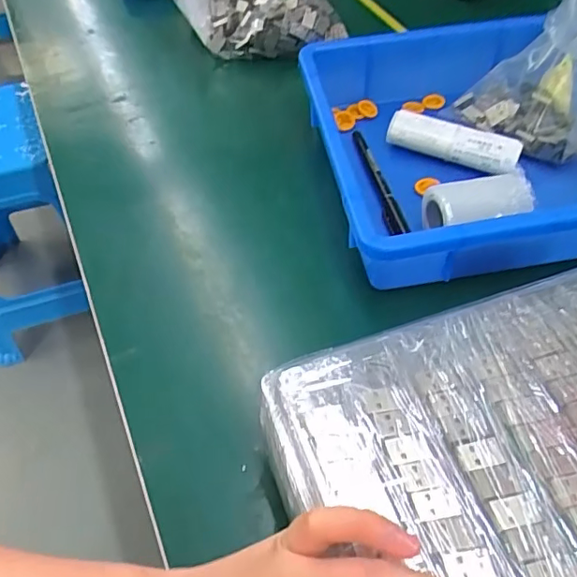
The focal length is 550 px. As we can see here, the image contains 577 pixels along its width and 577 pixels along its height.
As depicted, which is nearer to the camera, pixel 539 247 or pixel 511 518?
pixel 511 518

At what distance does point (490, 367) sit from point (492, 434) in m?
0.033

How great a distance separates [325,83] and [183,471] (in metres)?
0.346

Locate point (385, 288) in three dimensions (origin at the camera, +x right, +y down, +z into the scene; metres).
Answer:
(0.068, 0.000, 0.385)

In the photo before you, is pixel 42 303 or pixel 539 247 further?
pixel 42 303

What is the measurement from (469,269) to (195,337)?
193 millimetres

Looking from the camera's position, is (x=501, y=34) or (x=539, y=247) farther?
(x=501, y=34)

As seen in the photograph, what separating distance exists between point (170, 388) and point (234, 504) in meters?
0.087

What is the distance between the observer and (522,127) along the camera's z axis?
447mm

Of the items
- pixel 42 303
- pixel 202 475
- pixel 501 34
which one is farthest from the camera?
pixel 42 303

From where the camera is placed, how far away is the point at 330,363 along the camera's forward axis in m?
0.260

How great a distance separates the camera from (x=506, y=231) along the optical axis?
342mm

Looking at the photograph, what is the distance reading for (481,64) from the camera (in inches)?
19.56

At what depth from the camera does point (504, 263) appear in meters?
0.373

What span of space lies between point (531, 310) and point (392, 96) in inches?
12.04

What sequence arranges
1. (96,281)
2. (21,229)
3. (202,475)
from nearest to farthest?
(202,475) → (96,281) → (21,229)

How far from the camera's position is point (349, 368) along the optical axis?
259mm

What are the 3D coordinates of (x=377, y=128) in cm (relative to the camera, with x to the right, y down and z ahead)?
(7.9, -14.0, 48.3)

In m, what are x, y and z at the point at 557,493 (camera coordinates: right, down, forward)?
(0.110, 0.083, 0.224)

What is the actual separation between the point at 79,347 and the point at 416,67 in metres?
1.039

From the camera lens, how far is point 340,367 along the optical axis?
0.259 metres

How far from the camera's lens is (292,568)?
209 millimetres

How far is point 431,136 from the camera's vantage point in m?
0.449
